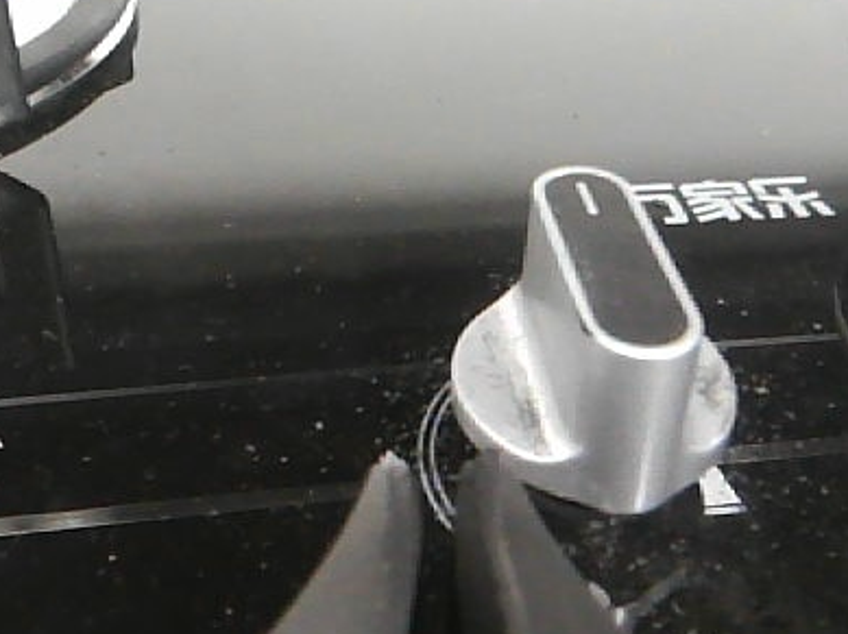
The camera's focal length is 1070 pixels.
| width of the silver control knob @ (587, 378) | 3.7 centimetres |
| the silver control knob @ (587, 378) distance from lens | 13.8 centimetres |
